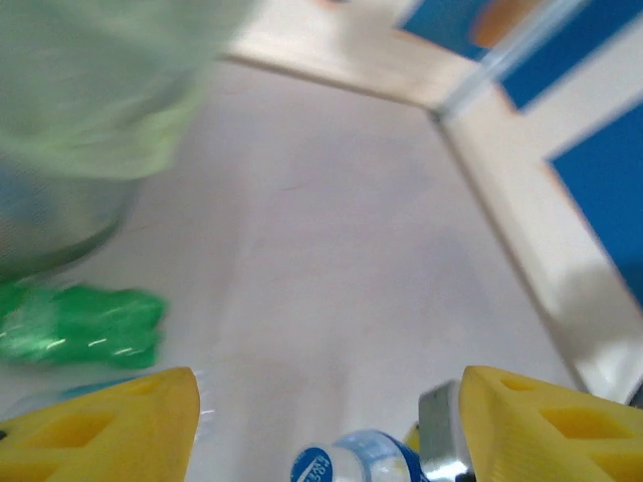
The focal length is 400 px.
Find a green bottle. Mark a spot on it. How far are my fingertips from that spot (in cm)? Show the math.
Where the fingertips would meet: at (328, 387), depth ≈ 9.4 cm
Green bottle: at (78, 323), depth ≈ 27.1 cm
Forward = object depth - fingertip depth = 27.1 - 9.4 = 17.7 cm
Right of the fingertips ≈ -17.0 cm
Down from the fingertips ≈ 2.3 cm
Distance = √(forward² + right² + down²) = √(17.7² + (-17.0)² + 2.3²) = 24.6 cm
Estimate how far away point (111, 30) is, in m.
0.135
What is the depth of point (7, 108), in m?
0.151
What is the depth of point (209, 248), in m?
0.425
